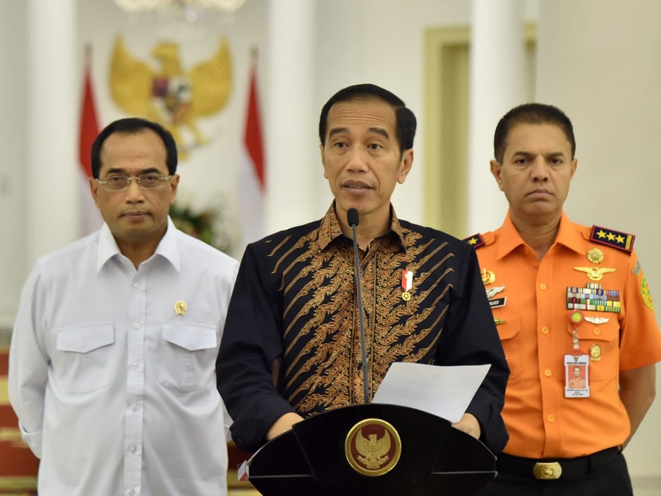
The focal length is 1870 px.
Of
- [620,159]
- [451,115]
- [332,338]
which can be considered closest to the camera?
[332,338]

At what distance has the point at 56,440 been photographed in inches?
227

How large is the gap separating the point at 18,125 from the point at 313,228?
1844 cm

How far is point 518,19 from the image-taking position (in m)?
17.5

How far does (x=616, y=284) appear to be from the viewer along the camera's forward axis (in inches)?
217

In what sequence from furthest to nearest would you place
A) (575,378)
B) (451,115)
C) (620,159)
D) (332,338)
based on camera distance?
(451,115)
(620,159)
(575,378)
(332,338)

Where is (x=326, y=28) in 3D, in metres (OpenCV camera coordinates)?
(-0.05, -2.57, 21.95)

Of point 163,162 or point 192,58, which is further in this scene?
point 192,58

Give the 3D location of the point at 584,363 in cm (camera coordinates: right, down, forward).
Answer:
(72, 33, 533)

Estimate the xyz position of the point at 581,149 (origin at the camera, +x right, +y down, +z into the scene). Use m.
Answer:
(1.06, -0.42, 7.88)

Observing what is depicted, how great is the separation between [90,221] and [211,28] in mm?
3973

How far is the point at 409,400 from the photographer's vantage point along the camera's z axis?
3.58 metres

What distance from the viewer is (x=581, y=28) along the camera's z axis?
7851 mm

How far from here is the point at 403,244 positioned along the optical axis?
4.27 m

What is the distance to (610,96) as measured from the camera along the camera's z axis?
25.6 feet

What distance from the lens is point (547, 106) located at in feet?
18.3

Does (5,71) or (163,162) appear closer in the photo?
(163,162)

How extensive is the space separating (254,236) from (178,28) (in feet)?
10.9

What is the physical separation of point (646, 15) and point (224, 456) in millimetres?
2927

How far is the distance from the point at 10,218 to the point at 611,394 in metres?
17.9

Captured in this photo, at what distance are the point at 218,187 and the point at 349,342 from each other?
20.9 metres

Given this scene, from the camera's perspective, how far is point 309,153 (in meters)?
19.7
